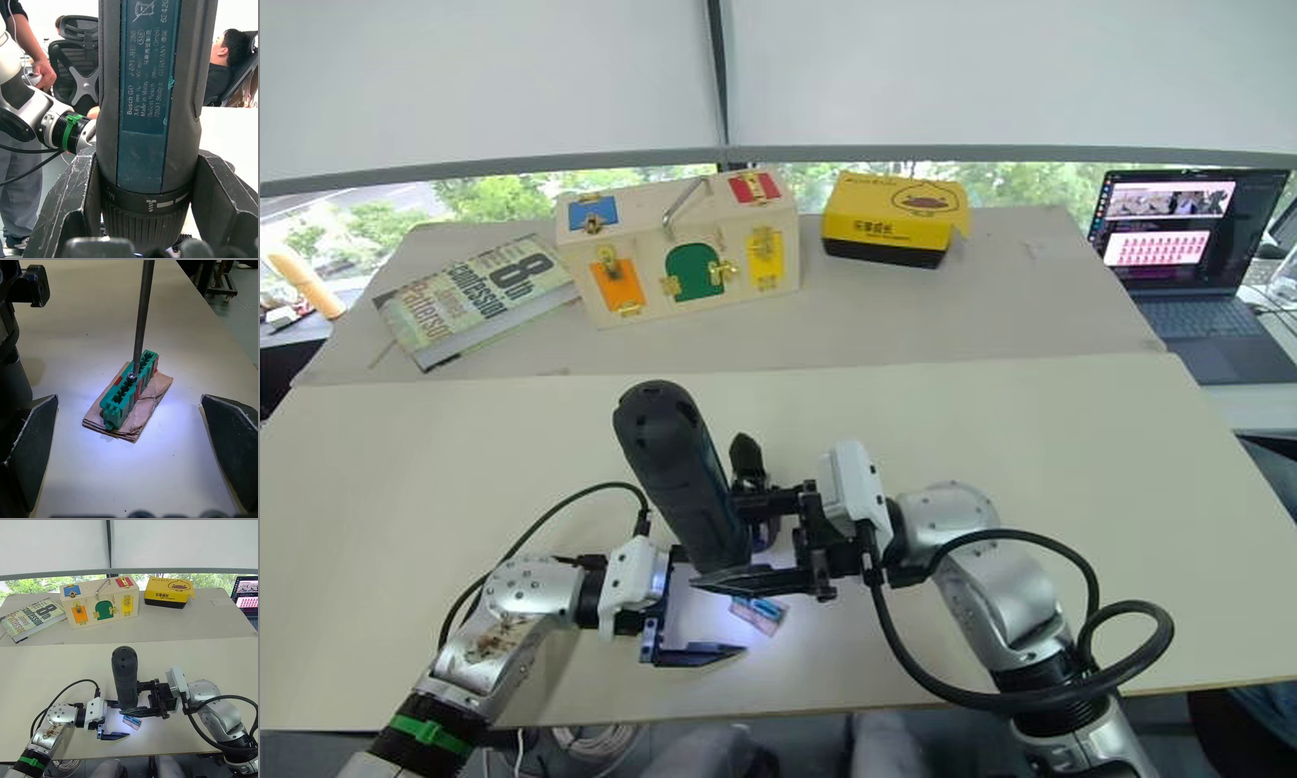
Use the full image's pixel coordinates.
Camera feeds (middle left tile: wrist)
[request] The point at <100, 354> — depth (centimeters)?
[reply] 13.7 cm
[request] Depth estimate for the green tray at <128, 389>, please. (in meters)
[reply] 0.102 m
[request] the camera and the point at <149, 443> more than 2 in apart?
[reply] yes
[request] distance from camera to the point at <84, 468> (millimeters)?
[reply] 86 mm
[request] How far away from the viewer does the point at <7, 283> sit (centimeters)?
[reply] 5.9 cm
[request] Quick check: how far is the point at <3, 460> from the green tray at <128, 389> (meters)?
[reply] 0.062 m
